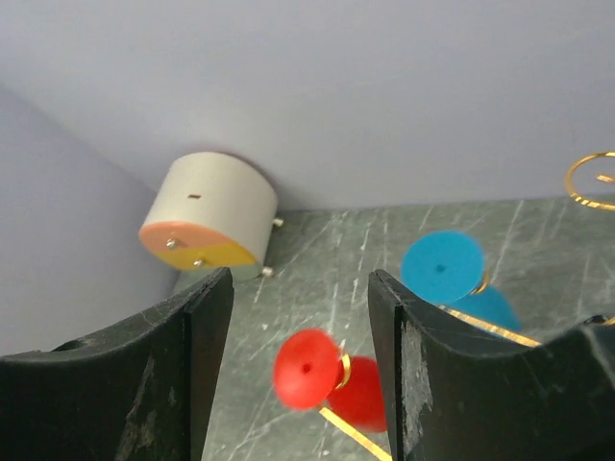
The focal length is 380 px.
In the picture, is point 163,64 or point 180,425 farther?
point 163,64

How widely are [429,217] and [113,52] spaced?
23.31 inches

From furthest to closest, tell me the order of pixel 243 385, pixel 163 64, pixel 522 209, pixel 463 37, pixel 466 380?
pixel 243 385, pixel 522 209, pixel 163 64, pixel 463 37, pixel 466 380

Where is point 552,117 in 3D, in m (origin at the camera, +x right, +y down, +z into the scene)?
(0.304, -0.141, 0.480)

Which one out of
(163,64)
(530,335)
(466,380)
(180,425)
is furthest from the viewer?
(163,64)

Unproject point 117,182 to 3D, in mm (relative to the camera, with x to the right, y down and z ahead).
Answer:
(-461, -105, 879)

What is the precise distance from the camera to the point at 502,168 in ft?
1.928

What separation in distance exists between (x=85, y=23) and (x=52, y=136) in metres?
0.327

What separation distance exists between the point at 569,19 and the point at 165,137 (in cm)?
66.5

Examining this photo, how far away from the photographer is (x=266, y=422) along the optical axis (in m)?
0.652

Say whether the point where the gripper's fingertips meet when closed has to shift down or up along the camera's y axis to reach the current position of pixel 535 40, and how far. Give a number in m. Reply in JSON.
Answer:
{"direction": "up", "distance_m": 0.216}

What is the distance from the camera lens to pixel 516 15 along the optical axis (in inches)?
15.01

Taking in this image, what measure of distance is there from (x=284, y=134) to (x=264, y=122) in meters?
0.040

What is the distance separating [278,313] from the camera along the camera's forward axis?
29.87 inches

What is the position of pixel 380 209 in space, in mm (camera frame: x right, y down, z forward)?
(132, -36, 765)

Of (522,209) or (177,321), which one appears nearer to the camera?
(177,321)

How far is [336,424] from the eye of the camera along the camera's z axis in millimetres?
323

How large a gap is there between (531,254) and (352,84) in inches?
14.86

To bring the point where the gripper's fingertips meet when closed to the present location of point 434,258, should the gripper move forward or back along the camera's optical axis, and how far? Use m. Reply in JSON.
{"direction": "forward", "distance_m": 0.203}

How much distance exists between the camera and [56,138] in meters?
0.771

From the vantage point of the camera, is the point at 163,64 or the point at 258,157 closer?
the point at 163,64

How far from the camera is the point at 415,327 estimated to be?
0.274 ft

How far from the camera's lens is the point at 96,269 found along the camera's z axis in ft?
2.725

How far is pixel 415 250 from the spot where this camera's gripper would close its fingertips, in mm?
239

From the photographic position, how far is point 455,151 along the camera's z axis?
1.906 feet

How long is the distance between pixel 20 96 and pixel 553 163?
95.3 cm

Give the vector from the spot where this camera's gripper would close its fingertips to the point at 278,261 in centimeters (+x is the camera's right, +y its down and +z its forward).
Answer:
(-7.7, 5.7, 68.0)
